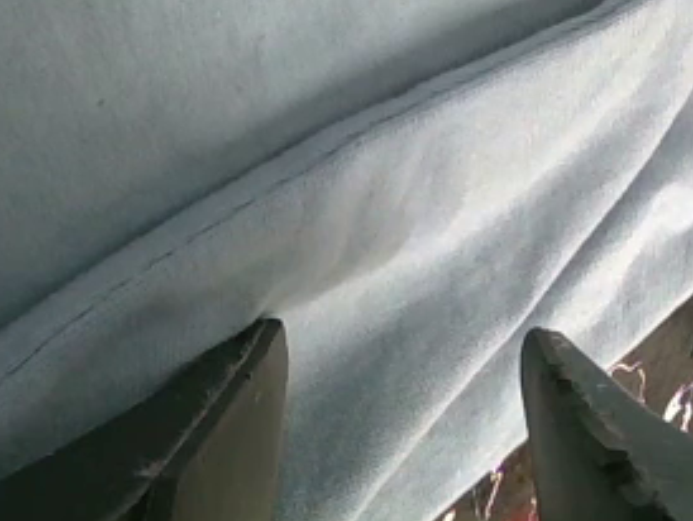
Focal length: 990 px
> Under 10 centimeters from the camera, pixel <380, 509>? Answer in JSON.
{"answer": false}
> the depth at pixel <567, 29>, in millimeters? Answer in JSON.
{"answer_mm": 165}
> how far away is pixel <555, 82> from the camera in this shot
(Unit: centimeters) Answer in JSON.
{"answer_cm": 16.6}
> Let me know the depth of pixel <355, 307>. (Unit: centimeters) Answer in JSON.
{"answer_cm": 16.3}
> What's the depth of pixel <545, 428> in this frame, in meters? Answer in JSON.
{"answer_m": 0.134}
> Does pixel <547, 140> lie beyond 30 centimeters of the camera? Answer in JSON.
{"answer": false}
